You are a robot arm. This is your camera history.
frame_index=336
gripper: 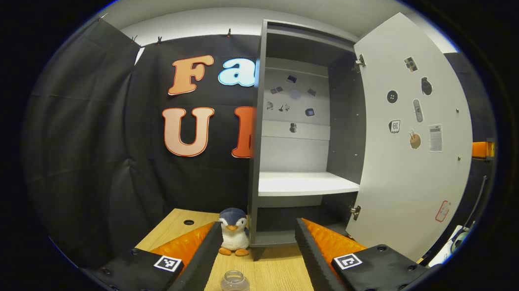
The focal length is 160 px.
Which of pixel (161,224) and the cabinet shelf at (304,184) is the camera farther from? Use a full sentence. Between pixel (161,224) and the cabinet shelf at (304,184), the object deeper in the scene is pixel (161,224).
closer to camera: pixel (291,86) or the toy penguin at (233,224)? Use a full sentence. Of the two, pixel (291,86) and the toy penguin at (233,224), the one nearest the camera is the toy penguin at (233,224).
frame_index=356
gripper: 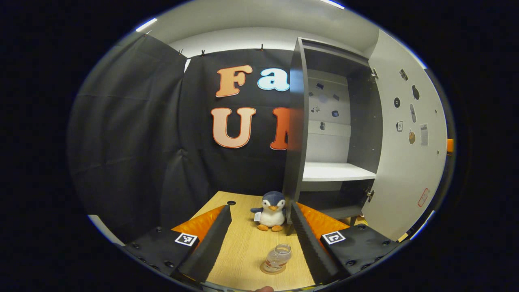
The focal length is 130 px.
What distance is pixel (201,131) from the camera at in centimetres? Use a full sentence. From where the picture was taken, pixel (201,131) is about 89.7 cm away.
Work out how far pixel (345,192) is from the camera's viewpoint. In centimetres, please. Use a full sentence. The photo places pixel (345,192) at a depth of 59.0 cm.
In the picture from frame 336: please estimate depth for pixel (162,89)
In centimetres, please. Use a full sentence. Along the camera's viewing axis, pixel (162,89) is 81.5 cm out.
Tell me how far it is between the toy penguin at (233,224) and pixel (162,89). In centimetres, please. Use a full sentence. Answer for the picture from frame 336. The distance separating the toy penguin at (233,224) and pixel (162,89) is roughly 95.8 cm.
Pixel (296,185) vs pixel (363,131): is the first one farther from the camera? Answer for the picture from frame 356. nope
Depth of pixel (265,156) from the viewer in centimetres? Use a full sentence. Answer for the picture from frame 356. The camera sees pixel (265,156) at a depth of 85.2 cm.
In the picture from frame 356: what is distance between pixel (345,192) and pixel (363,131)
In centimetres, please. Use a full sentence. distance from pixel (345,192) to pixel (363,131) is roughly 39.6 cm
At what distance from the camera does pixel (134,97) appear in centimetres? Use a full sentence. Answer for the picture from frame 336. Relative to the camera, pixel (134,97) sits at a depth of 76.8 cm.
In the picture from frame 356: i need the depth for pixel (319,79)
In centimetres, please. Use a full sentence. Seen from the camera, pixel (319,79) lies at a depth of 61.9 cm.
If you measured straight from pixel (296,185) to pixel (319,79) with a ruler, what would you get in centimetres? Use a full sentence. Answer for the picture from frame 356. A string stretched from pixel (296,185) to pixel (319,79) would measure 69.4 cm.
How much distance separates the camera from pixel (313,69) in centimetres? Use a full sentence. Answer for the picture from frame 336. By my estimate, pixel (313,69) is 71.8 cm from the camera.
